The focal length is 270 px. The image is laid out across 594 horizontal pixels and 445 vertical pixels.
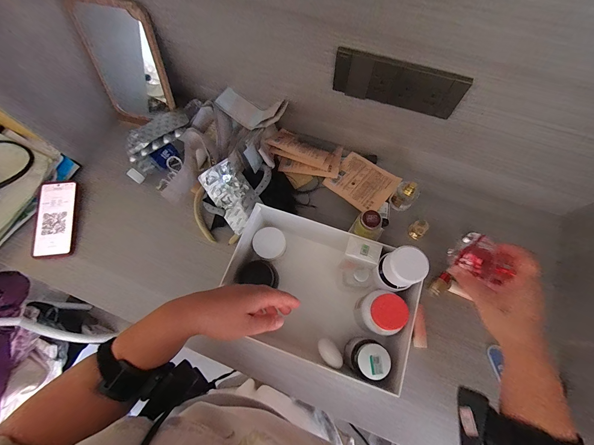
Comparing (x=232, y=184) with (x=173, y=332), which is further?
(x=232, y=184)

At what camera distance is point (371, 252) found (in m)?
0.432

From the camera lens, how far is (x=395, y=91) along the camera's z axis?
1.396 feet

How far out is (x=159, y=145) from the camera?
21.58 inches

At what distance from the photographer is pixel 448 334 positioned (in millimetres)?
493

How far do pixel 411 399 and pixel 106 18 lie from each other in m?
0.875

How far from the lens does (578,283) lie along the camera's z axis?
0.473 metres

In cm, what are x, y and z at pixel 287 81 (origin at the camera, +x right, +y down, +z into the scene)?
(-2.3, -34.8, 67.2)

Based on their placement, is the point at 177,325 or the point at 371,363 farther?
the point at 371,363

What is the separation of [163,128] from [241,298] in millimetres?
407

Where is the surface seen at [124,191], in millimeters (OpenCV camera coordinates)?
(-365, -65, 577)

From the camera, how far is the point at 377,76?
418 mm

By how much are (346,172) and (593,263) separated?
440mm

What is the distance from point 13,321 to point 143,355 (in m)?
0.845

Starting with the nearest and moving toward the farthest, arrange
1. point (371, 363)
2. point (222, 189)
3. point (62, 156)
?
point (371, 363)
point (222, 189)
point (62, 156)

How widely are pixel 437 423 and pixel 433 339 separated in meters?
0.128

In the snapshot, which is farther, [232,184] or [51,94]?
[51,94]

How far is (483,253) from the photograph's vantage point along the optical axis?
38.0cm

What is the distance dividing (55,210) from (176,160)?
26.3cm

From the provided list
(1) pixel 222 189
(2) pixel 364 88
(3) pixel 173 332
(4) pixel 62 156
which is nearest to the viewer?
(3) pixel 173 332

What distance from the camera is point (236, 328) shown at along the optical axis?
1.077ft

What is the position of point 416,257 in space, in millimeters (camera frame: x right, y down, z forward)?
(161, 47, 368)

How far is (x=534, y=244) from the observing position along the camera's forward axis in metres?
0.554
